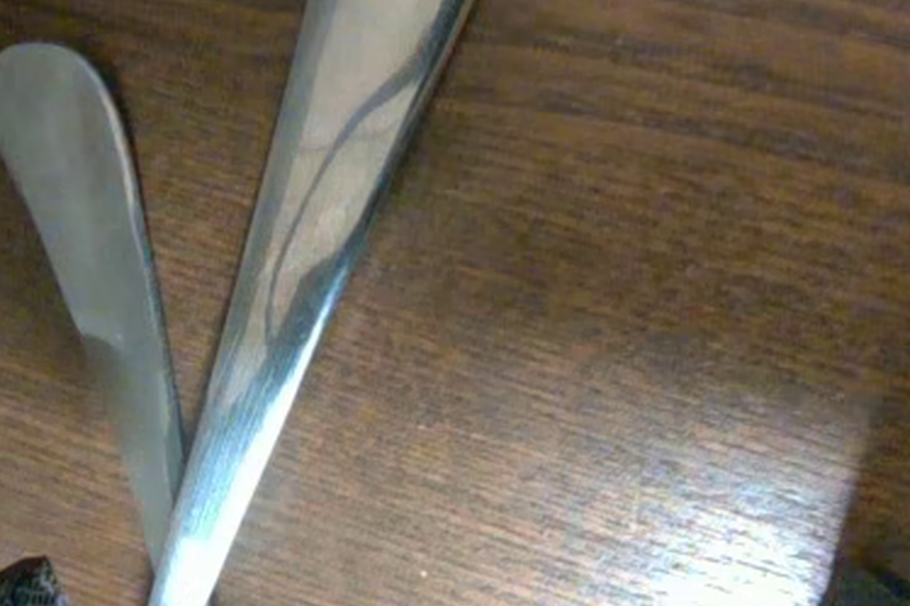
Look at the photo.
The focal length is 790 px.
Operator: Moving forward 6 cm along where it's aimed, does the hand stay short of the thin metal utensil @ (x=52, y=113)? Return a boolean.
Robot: False
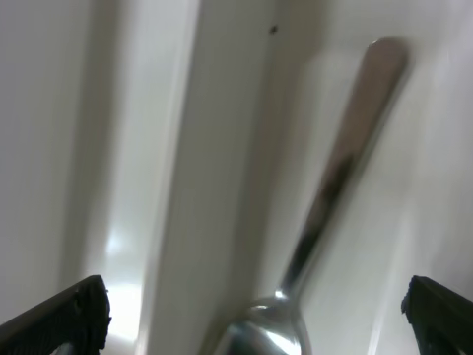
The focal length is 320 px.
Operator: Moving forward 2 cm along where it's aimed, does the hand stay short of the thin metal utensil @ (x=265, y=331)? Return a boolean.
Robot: True
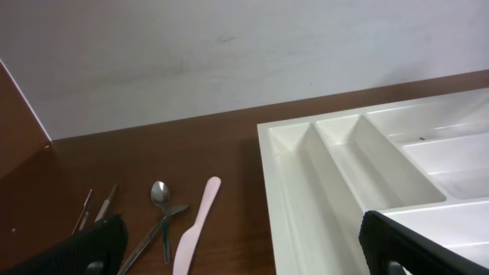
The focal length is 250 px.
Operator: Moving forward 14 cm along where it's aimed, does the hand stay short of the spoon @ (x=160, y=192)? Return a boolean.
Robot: True
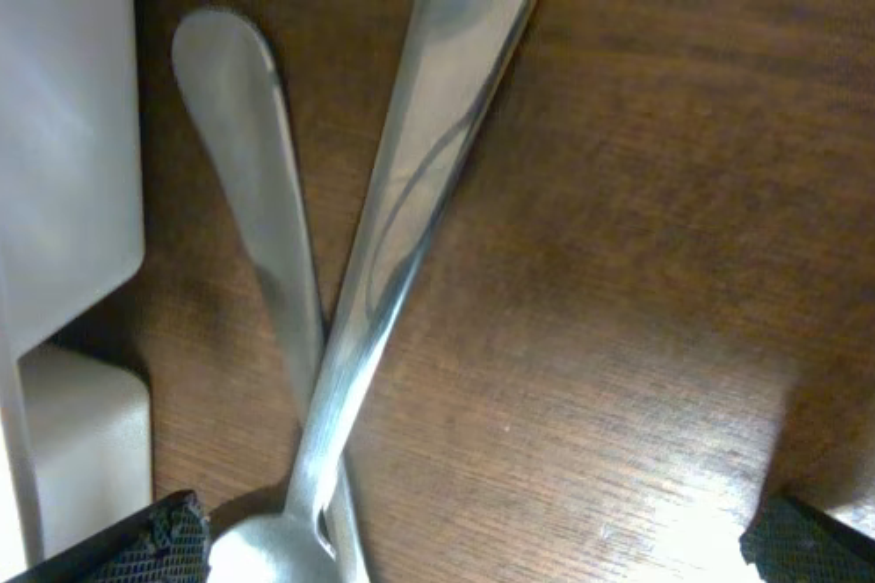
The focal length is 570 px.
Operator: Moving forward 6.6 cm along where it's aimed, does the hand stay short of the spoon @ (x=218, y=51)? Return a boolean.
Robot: False
